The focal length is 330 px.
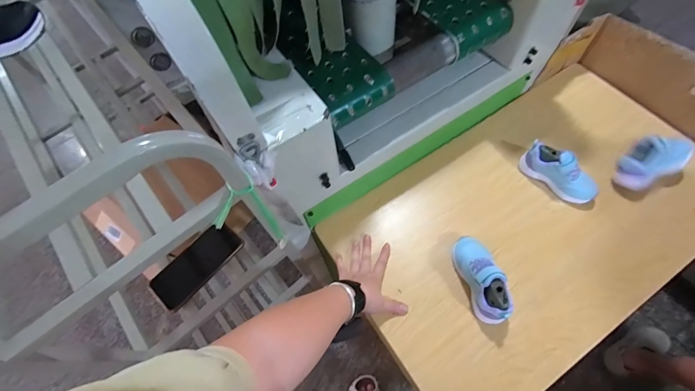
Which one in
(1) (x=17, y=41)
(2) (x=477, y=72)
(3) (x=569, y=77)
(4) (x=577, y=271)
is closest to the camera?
(1) (x=17, y=41)

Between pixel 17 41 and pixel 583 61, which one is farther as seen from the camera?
pixel 583 61

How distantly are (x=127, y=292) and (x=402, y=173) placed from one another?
135.4cm

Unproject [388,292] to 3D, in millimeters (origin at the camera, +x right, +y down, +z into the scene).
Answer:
(79, 189, 642)

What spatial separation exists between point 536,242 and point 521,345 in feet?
0.67

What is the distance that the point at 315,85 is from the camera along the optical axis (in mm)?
564

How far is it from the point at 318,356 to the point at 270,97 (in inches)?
14.44

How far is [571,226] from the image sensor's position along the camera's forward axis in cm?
67.8

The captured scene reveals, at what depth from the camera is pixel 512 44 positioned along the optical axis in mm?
657

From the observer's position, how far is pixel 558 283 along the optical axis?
2.067 feet

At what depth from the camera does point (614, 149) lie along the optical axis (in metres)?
0.74

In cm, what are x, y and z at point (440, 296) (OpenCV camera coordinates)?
(17.8, 19.3, 63.0)

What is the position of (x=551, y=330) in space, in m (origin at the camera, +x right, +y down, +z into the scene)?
(0.366, 0.243, 0.592)

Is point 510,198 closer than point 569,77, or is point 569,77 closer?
point 510,198

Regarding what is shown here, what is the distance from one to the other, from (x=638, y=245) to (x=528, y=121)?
34.9 cm

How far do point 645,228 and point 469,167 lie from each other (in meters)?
0.36

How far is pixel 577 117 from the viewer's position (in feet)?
2.63

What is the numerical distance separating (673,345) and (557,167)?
119.9 cm

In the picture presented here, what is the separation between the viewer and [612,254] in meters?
0.65

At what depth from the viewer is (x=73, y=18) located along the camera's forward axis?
3.486 feet

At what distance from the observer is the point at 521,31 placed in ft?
2.07

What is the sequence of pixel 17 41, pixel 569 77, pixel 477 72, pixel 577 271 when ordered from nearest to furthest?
1. pixel 17 41
2. pixel 577 271
3. pixel 477 72
4. pixel 569 77

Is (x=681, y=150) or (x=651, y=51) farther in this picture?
(x=651, y=51)
